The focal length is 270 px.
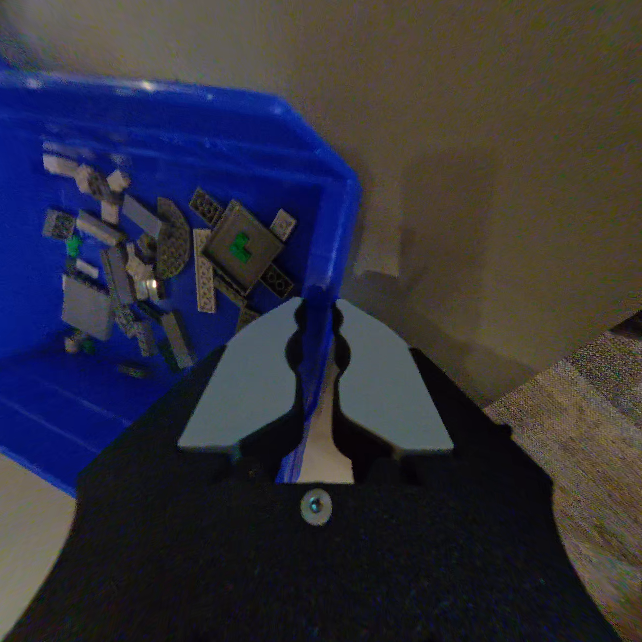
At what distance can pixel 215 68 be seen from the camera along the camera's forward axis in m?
0.18

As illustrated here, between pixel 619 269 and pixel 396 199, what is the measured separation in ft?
0.40

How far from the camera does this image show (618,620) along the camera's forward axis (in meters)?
0.90

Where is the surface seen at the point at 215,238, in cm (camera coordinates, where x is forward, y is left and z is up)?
(18.5, 7.3, 5.7)

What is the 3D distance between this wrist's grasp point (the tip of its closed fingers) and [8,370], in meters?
0.30

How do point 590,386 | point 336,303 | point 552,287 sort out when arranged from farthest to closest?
point 590,386 → point 552,287 → point 336,303

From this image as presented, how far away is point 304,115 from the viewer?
0.17 meters

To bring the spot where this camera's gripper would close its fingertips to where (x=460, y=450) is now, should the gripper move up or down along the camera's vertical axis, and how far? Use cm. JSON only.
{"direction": "down", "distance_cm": 3.9}

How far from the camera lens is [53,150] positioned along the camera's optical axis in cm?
21.2

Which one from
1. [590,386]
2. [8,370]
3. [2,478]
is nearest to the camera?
[8,370]

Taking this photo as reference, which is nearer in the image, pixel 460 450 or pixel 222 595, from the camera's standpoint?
pixel 222 595

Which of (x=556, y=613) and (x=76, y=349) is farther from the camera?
(x=76, y=349)

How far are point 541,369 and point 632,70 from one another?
0.15 m

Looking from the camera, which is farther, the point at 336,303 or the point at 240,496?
the point at 336,303

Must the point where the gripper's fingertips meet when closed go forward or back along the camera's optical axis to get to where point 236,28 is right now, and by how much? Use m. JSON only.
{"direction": "forward", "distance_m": 0.030}

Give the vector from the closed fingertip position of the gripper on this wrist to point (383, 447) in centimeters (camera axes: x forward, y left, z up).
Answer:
(-7.9, -1.6, -3.9)

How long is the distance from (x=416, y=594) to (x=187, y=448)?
0.170 feet

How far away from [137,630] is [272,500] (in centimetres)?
2.2

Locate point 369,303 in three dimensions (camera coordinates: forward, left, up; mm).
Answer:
(187, -34, 12)

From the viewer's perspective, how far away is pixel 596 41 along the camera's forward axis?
125 millimetres

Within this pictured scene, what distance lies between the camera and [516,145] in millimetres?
143

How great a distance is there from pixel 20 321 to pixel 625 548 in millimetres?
1540

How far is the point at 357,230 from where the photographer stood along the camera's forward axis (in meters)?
0.18

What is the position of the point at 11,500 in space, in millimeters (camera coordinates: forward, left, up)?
(386, 443, -257)

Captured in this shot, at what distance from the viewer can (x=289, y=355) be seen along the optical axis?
0.312 ft

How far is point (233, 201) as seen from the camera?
174 mm

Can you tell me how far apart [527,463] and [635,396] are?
1083 millimetres
